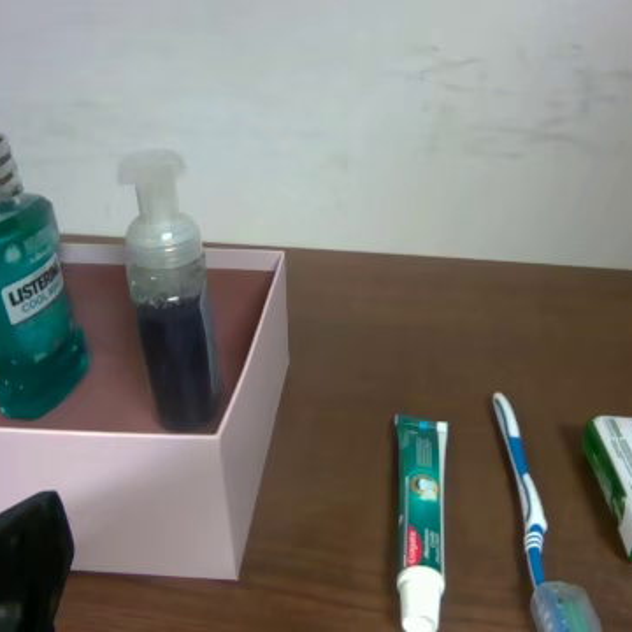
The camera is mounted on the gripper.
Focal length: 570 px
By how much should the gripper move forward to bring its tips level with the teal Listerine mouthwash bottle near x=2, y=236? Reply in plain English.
The teal Listerine mouthwash bottle near x=2, y=236: 236 mm.
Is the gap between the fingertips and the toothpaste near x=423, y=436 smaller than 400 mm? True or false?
true
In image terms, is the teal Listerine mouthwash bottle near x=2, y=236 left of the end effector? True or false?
true
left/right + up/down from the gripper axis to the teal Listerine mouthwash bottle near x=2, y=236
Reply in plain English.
Go 194 mm left and 22 mm down.
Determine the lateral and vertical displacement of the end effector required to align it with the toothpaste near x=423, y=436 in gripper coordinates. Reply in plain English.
Shift 48 mm right and 142 mm down.
